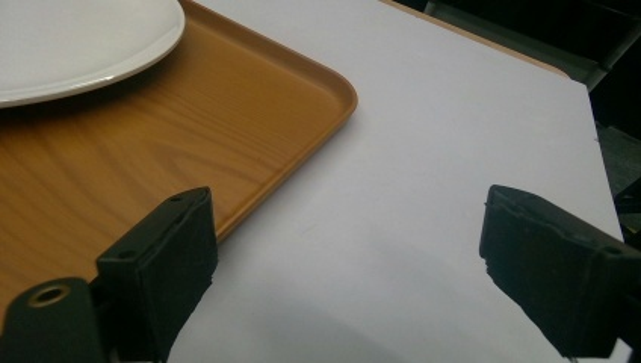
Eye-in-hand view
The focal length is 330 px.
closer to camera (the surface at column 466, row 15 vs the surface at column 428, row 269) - the surface at column 428, row 269
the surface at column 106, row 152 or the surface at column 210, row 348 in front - the surface at column 210, row 348
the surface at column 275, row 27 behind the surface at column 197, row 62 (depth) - 0.068 m
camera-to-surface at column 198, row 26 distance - 0.247 m
